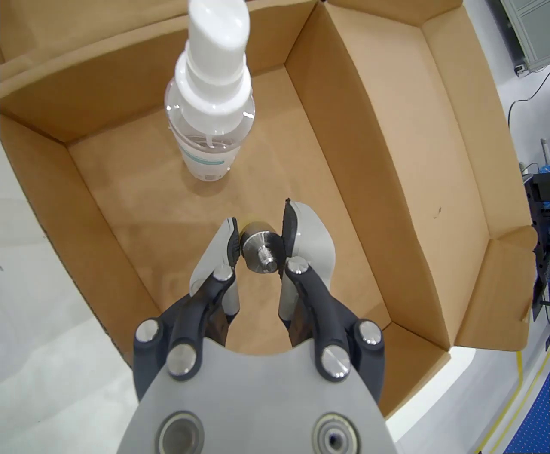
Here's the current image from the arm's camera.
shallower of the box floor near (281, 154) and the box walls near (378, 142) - The box walls
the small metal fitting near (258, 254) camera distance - 0.111m
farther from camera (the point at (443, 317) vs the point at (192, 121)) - The point at (443, 317)
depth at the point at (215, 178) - 0.168m
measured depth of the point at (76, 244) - 0.112m
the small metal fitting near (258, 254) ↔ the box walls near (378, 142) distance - 0.125m
